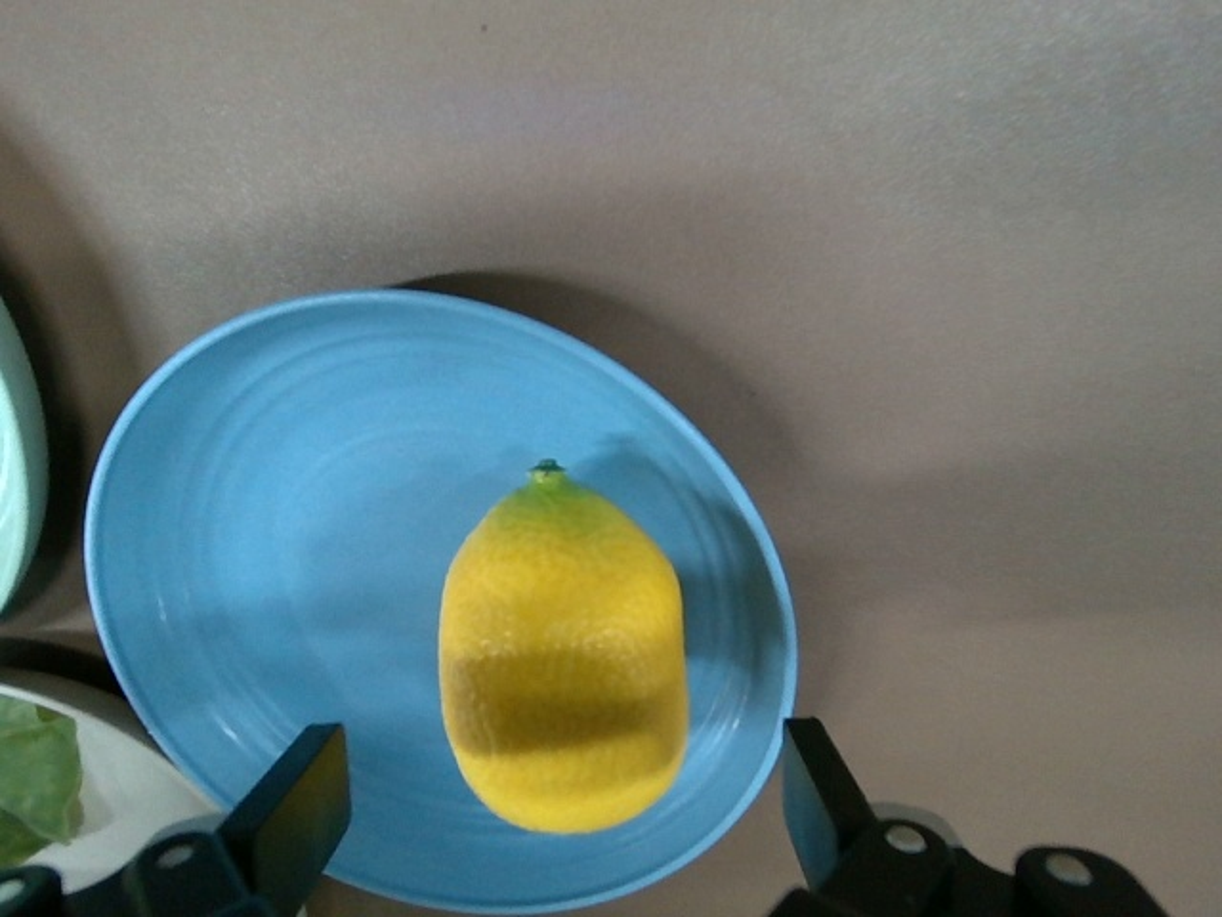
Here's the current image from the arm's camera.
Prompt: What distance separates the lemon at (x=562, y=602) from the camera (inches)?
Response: ~6.4 inches.

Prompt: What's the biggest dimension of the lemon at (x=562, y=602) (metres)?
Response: ~0.086 metres.

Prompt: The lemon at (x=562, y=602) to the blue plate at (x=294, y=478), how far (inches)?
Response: ~3.8 inches.

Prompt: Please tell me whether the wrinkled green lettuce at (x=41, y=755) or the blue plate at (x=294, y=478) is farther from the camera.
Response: The wrinkled green lettuce.

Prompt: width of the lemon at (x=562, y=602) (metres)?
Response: ~0.056 metres.

